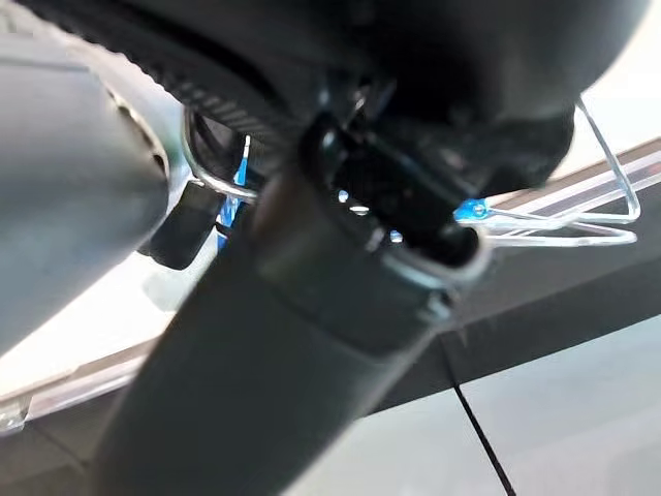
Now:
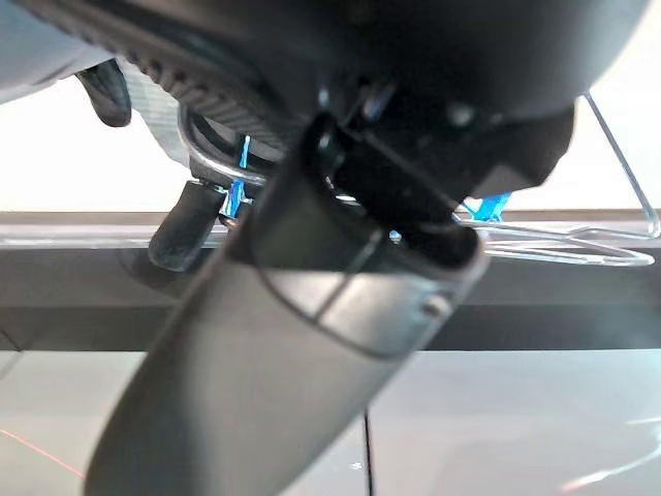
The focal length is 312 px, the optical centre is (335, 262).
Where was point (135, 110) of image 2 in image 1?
hidden
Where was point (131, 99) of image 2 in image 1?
hidden
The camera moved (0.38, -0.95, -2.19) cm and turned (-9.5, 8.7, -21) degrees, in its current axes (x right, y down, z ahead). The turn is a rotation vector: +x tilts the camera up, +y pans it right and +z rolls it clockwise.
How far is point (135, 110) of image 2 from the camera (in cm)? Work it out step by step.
Same point in image 1: hidden, so can't triangulate
Depth by eye ~ 51.9 cm
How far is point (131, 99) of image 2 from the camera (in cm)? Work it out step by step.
Same point in image 1: hidden, so can't triangulate
Depth by eye ~ 51.1 cm
